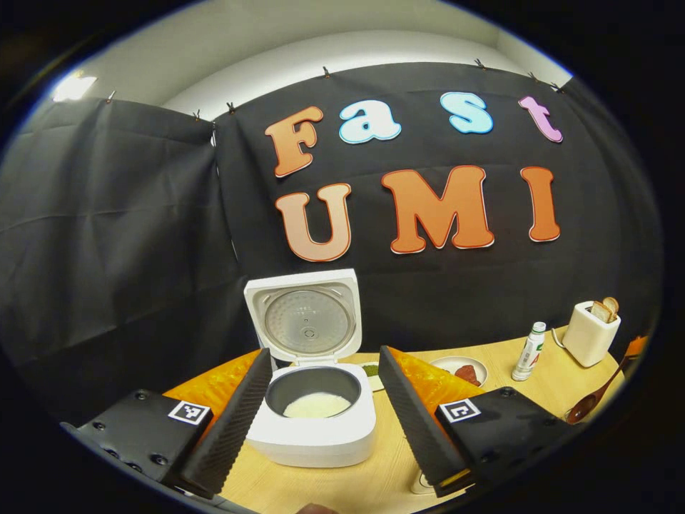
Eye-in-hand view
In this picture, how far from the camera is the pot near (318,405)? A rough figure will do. roughly 46 cm
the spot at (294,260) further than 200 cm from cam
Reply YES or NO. NO
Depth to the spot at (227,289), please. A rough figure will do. roughly 92 cm
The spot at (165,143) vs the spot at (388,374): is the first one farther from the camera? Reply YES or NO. YES
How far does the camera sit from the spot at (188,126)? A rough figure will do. roughly 77 cm
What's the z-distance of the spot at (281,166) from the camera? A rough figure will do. roughly 86 cm
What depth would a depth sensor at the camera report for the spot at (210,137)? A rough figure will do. roughly 94 cm
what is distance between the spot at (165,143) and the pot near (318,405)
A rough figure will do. roughly 123 cm
